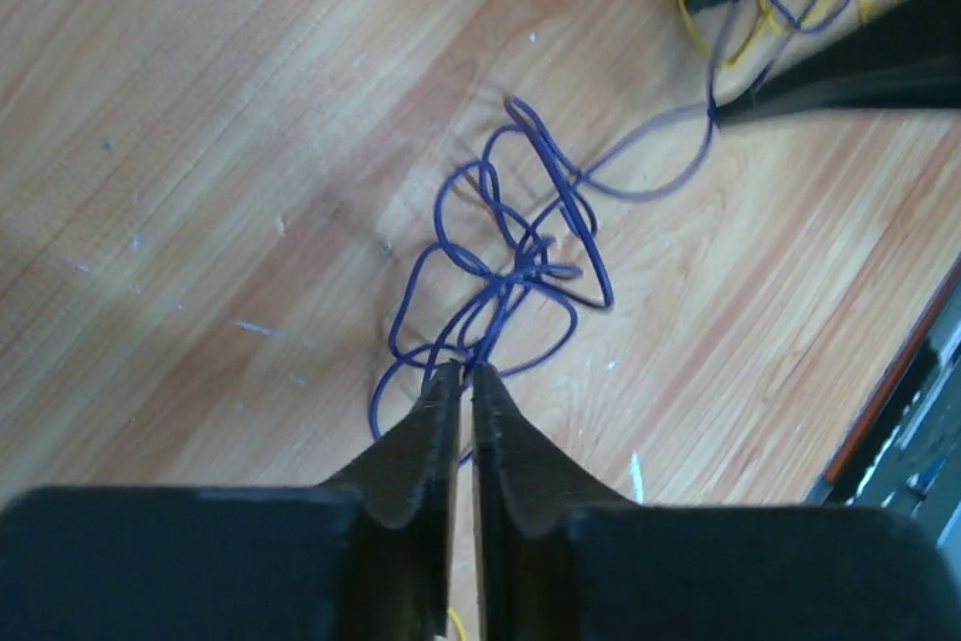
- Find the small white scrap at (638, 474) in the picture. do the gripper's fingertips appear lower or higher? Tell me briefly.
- In the picture, the gripper's fingertips appear higher than the small white scrap at (638, 474).
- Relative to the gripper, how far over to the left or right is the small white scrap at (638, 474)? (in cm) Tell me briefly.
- 6.4 centimeters to the right, roughly.
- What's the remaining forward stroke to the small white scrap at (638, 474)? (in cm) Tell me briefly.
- 1.5 centimeters more.
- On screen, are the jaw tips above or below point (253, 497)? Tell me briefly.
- The jaw tips appear above point (253, 497) in the image.
